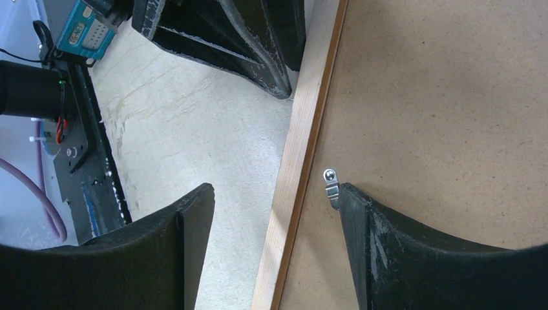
**What's the remaining forward stroke to the clip? (in cm)**
0.5cm

**Should you shift left or right to be lined up with the clip?
A: left
B: right**
B

